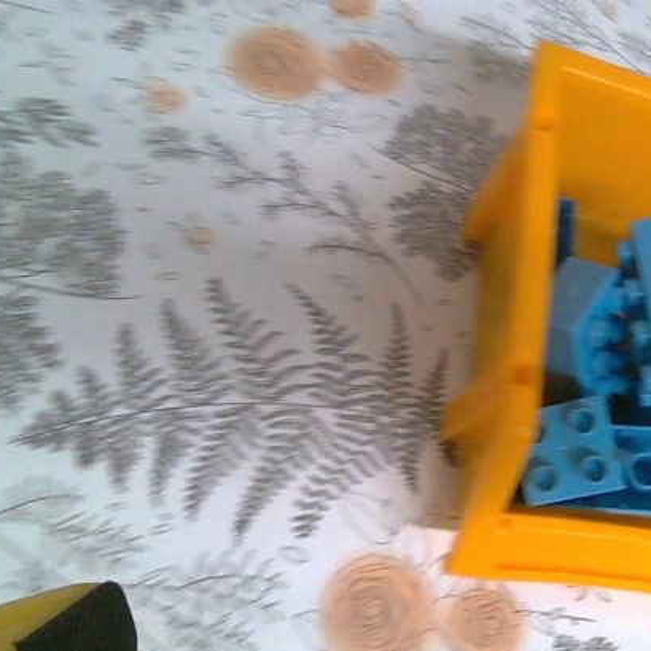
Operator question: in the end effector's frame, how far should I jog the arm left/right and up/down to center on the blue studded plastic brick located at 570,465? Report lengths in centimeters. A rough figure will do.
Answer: Move 5 cm right and 4 cm down.
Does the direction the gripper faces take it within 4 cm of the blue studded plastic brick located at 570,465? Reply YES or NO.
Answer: NO
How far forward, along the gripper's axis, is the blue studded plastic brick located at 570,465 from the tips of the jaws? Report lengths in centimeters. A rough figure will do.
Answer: 10 cm ahead.
